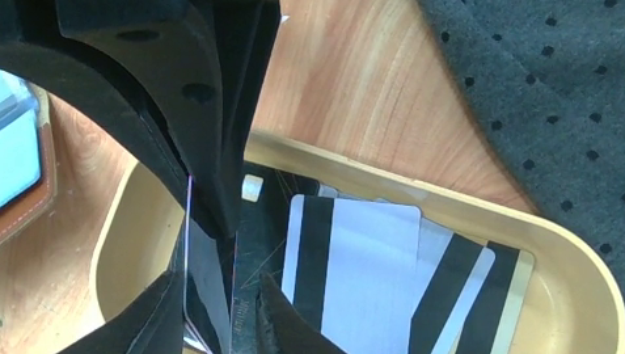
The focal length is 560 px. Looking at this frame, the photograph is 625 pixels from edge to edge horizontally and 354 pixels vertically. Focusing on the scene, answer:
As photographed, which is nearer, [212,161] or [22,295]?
[212,161]

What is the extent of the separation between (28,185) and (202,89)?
0.131 m

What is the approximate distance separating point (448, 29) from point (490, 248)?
9.2cm

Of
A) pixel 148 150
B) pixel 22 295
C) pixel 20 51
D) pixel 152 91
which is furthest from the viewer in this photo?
pixel 22 295

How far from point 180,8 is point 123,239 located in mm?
159

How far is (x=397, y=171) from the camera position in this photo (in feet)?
0.845

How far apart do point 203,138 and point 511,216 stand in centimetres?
11.7

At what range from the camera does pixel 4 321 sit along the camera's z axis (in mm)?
256

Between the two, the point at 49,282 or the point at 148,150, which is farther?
the point at 49,282

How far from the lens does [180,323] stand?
13.4 cm

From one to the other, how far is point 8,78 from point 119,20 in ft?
0.686

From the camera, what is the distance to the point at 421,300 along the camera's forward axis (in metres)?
0.236

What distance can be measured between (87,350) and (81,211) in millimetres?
192

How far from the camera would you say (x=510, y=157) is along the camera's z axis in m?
0.243

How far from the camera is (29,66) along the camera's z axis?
0.350 ft

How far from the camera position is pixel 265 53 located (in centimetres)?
18.5

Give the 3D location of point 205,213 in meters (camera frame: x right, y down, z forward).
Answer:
(-0.034, 0.011, 0.174)

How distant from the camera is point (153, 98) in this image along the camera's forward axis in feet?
0.424

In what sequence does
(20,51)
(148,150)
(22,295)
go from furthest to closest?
1. (22,295)
2. (148,150)
3. (20,51)

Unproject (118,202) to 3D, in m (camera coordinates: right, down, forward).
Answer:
(-0.077, 0.010, 0.217)

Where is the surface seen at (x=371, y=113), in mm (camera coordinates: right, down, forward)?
(25, -28, 262)

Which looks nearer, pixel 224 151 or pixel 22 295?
pixel 224 151

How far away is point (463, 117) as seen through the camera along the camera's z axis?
10.19 inches
